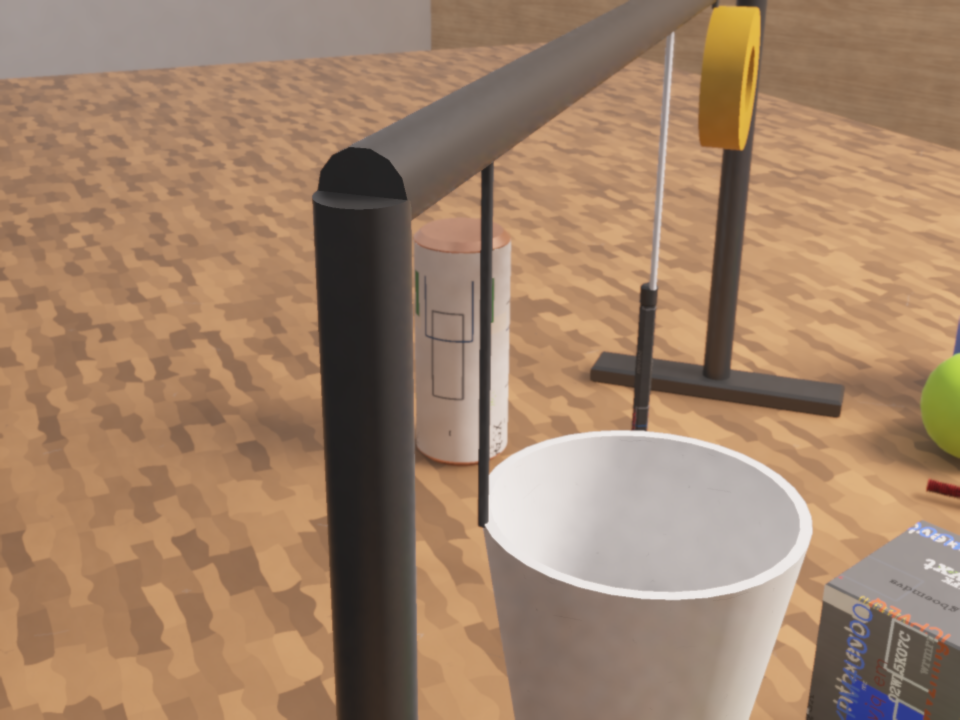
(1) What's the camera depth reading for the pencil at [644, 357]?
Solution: 52.8 cm
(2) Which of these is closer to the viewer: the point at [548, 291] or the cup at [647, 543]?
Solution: The cup at [647, 543]
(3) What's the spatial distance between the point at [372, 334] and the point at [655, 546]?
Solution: 18.4 cm
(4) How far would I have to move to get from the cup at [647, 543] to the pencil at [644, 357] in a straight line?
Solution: 16.3 cm
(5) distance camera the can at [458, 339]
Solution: 65.8 cm
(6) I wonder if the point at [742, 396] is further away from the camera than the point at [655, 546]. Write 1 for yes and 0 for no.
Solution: 1
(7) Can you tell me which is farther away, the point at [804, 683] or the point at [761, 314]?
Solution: The point at [761, 314]
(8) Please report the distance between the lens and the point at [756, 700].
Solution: 50.8 cm
